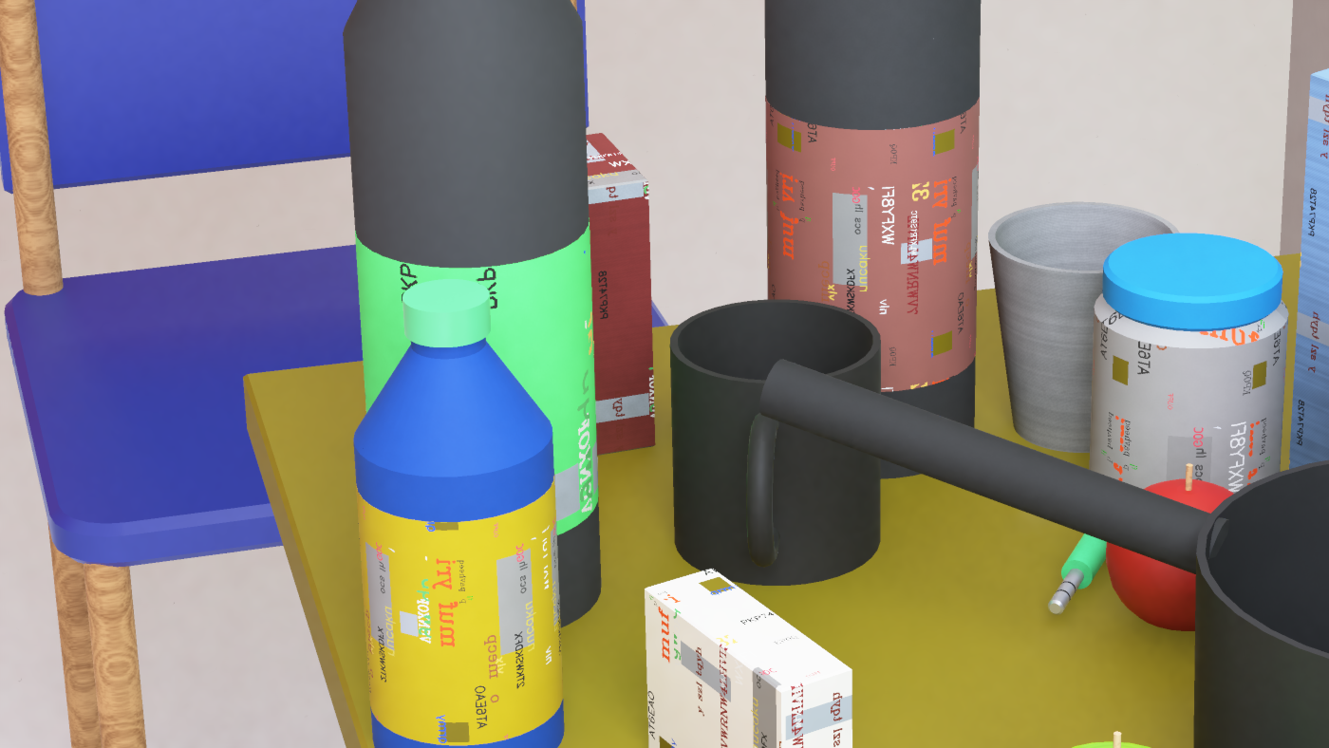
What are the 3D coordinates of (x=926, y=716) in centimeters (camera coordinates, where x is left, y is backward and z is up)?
(-9.6, -128.1, -12.5)

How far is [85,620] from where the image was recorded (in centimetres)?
257.9

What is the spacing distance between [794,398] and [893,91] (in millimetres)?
188

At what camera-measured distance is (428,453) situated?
1.20m

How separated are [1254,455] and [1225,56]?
2.95 meters

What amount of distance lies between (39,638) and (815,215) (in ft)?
5.54

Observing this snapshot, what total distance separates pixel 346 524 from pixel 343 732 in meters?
0.13

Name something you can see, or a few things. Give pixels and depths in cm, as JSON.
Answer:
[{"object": "jar", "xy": [1188, 362], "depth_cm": 137.6}, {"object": "bottle", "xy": [458, 540], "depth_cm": 120.6}]

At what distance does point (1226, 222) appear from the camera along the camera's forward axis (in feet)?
12.42

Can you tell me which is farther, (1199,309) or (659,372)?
(659,372)

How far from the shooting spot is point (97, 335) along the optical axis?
2402 mm

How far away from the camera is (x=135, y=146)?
8.064ft

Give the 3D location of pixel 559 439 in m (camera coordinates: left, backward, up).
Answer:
(0.040, -1.319, -0.024)

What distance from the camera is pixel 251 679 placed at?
9.525ft

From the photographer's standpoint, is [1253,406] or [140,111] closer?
[1253,406]

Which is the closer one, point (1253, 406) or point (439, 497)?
point (439, 497)

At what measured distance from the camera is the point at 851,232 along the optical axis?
1420 mm

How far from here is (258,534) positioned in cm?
215.6
